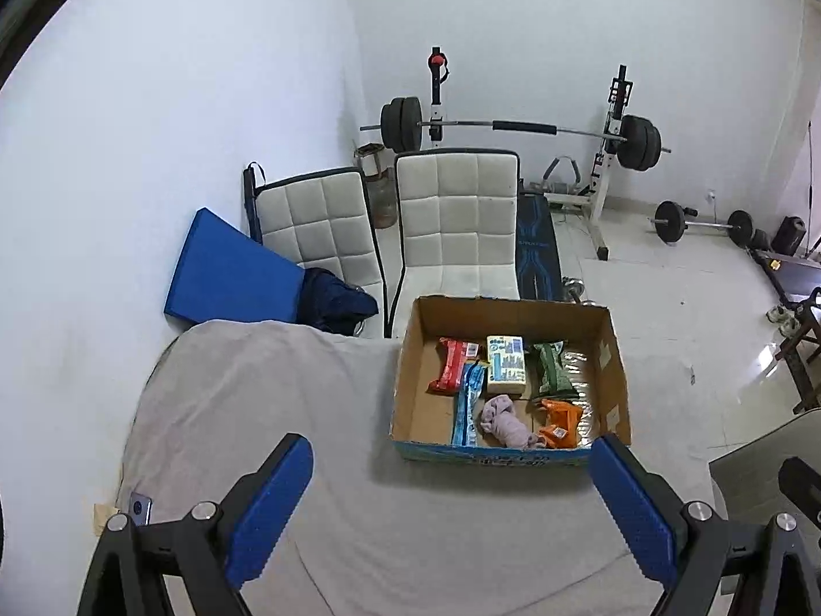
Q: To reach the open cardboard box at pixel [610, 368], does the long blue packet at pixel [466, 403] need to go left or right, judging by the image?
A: Right
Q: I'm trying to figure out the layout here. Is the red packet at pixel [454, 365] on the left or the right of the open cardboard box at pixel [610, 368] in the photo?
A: Left
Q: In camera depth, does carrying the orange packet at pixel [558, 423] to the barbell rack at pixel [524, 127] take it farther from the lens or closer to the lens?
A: Farther
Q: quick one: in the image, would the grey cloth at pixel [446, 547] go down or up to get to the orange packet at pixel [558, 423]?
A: Up
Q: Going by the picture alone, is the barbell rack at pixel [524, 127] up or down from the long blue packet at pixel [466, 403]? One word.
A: Up
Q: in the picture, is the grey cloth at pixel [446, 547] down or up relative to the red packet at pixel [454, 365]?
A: Down
